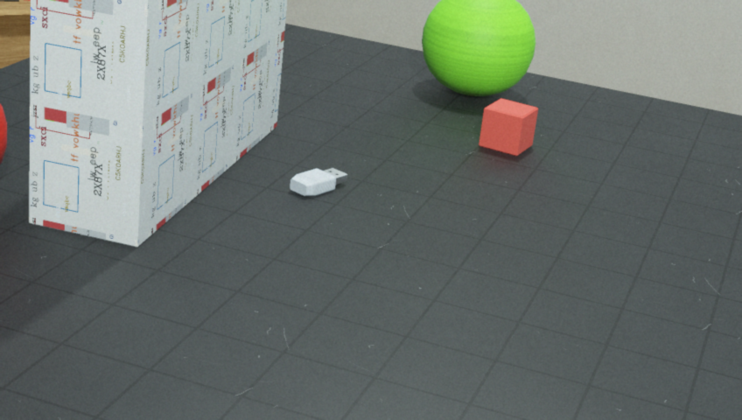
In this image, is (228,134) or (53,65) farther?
(228,134)

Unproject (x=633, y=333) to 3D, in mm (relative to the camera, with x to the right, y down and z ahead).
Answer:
(124, 59, 617)

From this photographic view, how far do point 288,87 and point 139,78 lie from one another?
1.002 ft

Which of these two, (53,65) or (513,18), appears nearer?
(53,65)

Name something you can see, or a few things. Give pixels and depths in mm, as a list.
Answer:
- cube (508, 127): 826 mm

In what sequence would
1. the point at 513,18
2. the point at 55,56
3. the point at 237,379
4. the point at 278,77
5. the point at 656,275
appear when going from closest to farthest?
the point at 237,379, the point at 55,56, the point at 656,275, the point at 278,77, the point at 513,18

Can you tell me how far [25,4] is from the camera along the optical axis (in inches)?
85.43

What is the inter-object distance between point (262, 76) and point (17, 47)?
1.705 metres

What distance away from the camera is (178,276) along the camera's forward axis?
622mm

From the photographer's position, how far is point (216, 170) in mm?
736

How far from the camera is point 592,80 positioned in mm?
3223

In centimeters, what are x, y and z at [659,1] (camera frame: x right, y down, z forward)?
(68.7, -49.7, 311.0)

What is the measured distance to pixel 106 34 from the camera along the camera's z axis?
23.98 inches

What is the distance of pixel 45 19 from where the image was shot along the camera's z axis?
61.5 cm

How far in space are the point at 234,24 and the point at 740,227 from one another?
0.314m

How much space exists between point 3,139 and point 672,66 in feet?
8.755

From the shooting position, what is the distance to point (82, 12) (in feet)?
1.996

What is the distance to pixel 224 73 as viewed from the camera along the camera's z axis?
2.351ft
